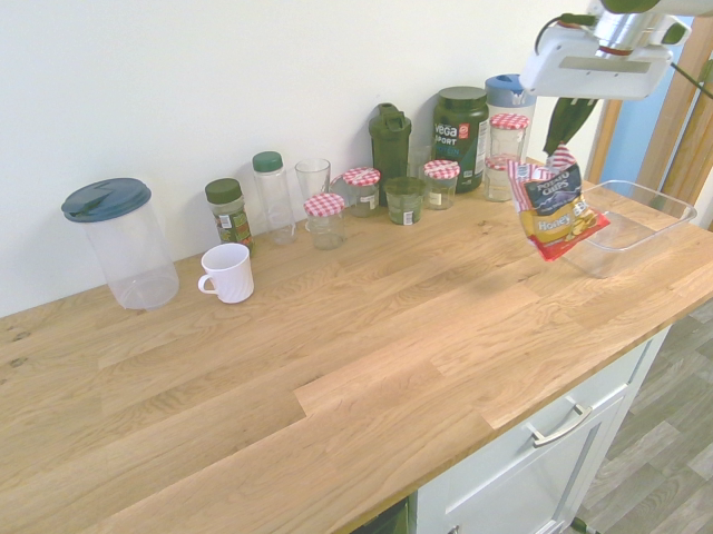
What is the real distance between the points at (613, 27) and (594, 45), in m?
0.03
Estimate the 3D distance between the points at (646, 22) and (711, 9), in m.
0.09
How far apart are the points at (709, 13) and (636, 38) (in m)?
0.09
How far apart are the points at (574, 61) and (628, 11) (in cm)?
14.6
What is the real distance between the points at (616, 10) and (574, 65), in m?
0.14
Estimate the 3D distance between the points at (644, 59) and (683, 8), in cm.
16.9
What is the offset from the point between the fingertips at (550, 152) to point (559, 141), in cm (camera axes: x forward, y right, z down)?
-2.7, 0.1, -1.0
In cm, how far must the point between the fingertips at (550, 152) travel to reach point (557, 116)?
6.4
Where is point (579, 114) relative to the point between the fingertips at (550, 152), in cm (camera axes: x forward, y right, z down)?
-5.6, 1.6, -4.1
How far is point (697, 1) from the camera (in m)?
0.41
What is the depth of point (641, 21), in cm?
50.7
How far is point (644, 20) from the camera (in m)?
0.51
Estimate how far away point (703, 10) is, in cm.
43.1
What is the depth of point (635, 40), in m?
0.52
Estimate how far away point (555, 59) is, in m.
0.55
